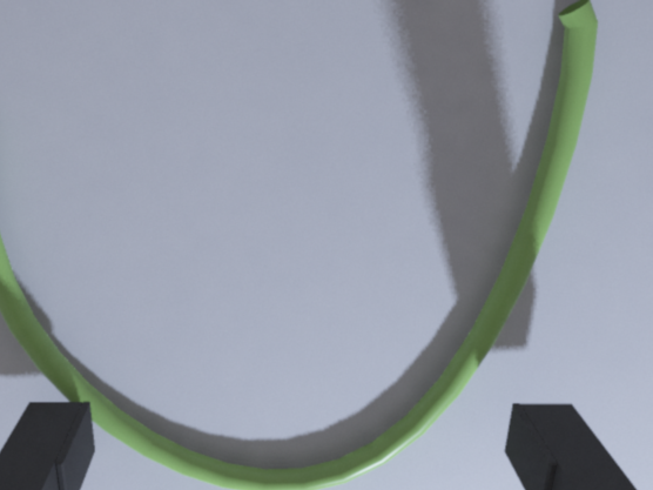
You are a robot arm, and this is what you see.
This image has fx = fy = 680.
[INFO] sideways alignment to the surface at (403, 267) (mm; use signs: + is right): 26
[INFO] gripper advance to level with the surface at (614, 170) (mm): 14
[INFO] the surface at (614, 170) vert. offset from the tool axis, wrist cam (mm; count down as positive): -65
[INFO] the surface at (614, 170) horizontal offset from tool tip (mm; positive means right): 77
[INFO] jaw tips to the surface at (403, 267) forward along the gripper's pointing direction (mm): 12
[INFO] Vertical TCP aim correction toward the surface at (403, 267) (wrist cam): up
